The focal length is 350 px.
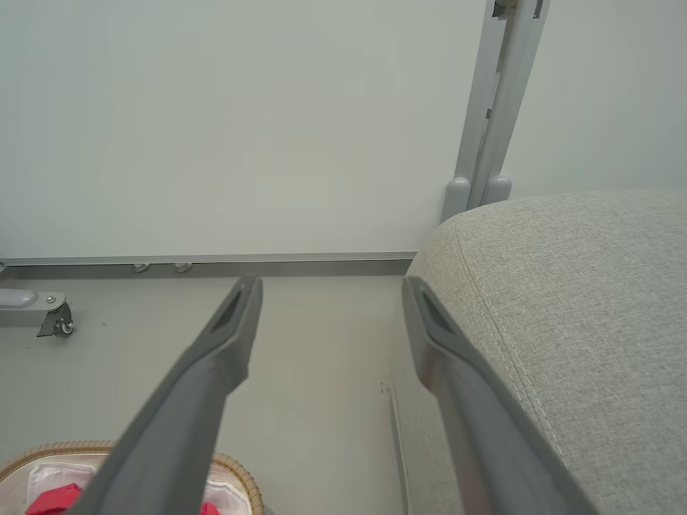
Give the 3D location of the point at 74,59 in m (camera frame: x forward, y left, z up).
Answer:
(0.463, 0.385, 0.285)

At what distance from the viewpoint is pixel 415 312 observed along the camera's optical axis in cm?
9.6

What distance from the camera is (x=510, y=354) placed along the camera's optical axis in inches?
8.93

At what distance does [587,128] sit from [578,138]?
17 mm

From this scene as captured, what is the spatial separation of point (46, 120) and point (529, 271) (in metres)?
0.695

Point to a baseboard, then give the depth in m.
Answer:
(205, 258), 0.700 m

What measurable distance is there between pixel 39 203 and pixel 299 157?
0.503 metres

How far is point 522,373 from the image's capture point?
0.216 m

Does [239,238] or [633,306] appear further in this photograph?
[239,238]

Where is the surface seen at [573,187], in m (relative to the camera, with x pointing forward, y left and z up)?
(0.623, -0.394, 0.120)

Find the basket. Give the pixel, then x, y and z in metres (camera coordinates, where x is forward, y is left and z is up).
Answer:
(76, 458), at (0.342, 0.280, -0.212)

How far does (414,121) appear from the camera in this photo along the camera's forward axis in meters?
0.543

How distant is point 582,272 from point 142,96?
586 mm

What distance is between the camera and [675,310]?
0.706ft

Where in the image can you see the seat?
(620, 300)

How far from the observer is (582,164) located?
59.6 cm

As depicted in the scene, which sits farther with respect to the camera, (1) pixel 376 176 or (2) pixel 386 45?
(1) pixel 376 176

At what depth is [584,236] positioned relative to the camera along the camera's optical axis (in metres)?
0.279

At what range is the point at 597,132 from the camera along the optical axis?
0.562 metres

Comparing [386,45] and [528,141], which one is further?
[528,141]
